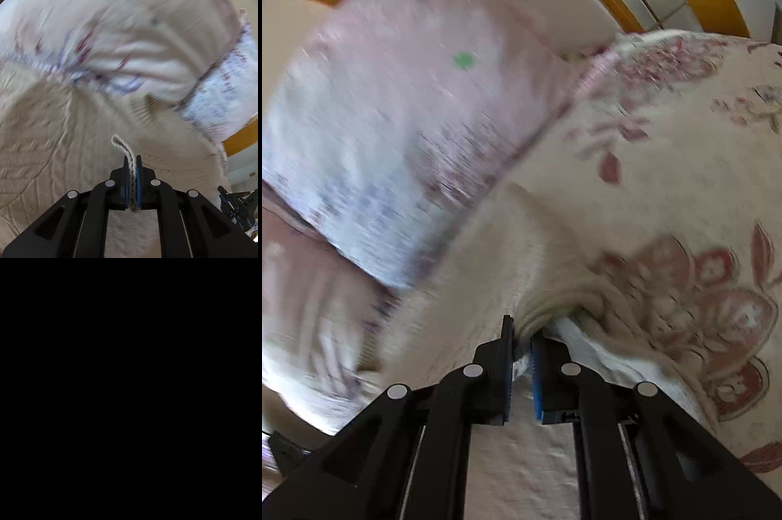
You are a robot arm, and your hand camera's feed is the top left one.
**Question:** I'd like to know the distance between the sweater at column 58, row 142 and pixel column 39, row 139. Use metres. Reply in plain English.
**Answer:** Measured point to point, the sweater at column 58, row 142 and pixel column 39, row 139 are 0.021 m apart.

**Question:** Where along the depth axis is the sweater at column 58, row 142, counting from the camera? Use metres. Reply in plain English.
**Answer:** Judging by eye, the sweater at column 58, row 142 is 0.111 m from the camera.

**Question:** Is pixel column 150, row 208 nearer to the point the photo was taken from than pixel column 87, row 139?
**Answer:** Yes.

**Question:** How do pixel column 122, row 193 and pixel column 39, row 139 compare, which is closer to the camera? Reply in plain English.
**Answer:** From the camera's viewpoint, the closer of pixel column 122, row 193 and pixel column 39, row 139 is pixel column 122, row 193.

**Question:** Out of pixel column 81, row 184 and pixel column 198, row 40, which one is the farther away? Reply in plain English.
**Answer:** Between pixel column 81, row 184 and pixel column 198, row 40, the greater distance from the camera belongs to pixel column 198, row 40.

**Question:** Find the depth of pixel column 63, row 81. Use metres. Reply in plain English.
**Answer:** The distance from the camera to pixel column 63, row 81 comes out to 0.143 m.

